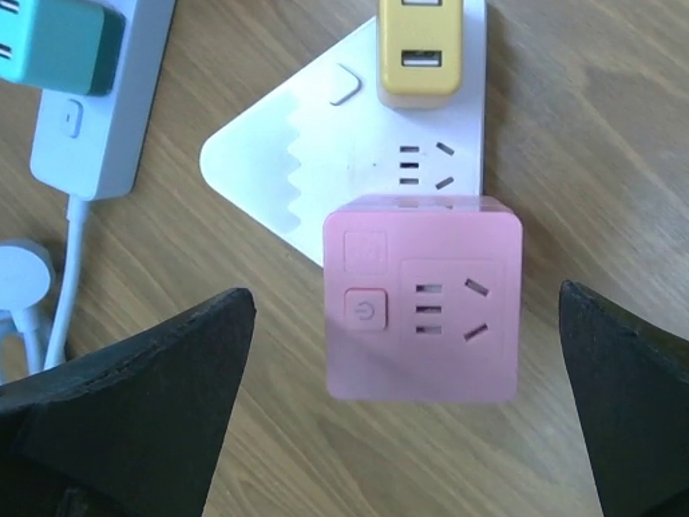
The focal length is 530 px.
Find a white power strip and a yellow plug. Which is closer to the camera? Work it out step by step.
White power strip: pixel (320, 143), depth ≈ 21.1 cm
Yellow plug: pixel (422, 2), depth ≈ 15.8 cm
Compare the depths: 15.8 < 21.1
Closer to the camera: yellow plug
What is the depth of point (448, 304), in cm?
15.7
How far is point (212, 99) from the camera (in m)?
0.269
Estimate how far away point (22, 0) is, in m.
0.203
